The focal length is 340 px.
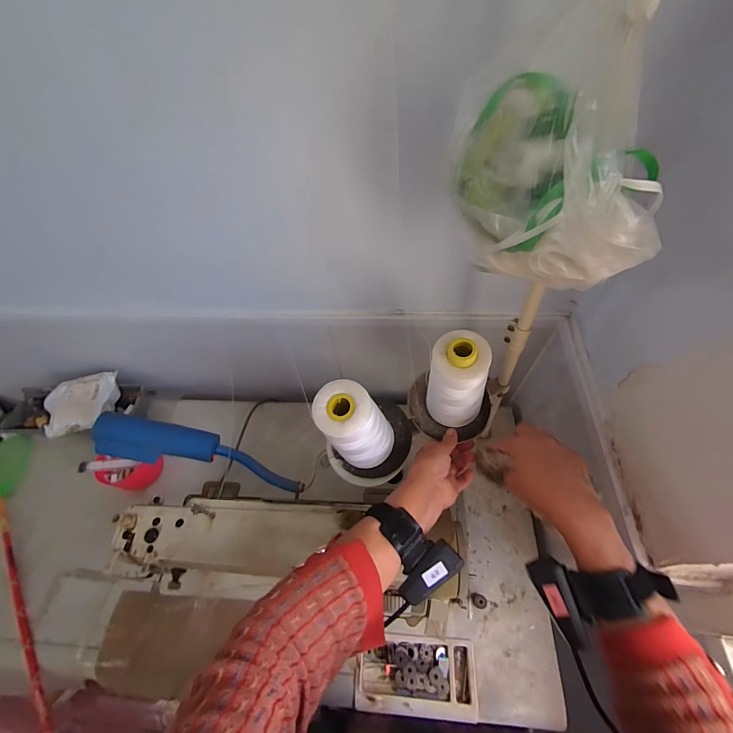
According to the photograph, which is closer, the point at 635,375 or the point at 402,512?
the point at 402,512

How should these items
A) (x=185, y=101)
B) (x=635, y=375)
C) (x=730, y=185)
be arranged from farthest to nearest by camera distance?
(x=185, y=101) > (x=635, y=375) > (x=730, y=185)

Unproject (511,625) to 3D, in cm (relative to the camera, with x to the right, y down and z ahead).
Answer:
(23.3, 41.6, 55.4)

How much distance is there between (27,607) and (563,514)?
2.994 feet

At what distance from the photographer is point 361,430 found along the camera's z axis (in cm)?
35.6

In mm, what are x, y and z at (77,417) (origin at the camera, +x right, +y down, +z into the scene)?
(-610, 108, 727)

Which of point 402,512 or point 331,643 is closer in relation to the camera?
point 331,643

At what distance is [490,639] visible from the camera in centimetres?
55.0

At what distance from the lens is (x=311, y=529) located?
1.527 feet

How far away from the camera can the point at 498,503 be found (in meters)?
0.652

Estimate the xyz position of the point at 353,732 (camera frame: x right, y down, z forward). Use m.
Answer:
(-0.040, 1.074, 1.014)

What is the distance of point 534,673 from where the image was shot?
1.703 ft

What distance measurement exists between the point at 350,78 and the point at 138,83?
502mm

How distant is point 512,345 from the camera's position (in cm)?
45.2

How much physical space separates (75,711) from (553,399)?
1717 mm

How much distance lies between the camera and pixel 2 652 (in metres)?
0.650

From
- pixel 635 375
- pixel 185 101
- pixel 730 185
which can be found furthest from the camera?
pixel 185 101

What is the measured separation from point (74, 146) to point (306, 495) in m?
0.800

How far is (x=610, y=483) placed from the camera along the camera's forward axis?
432mm

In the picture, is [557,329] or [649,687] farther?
[557,329]

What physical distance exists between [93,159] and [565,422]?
1027mm

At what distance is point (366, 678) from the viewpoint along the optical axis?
0.549 metres

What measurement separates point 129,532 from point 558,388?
0.690 m
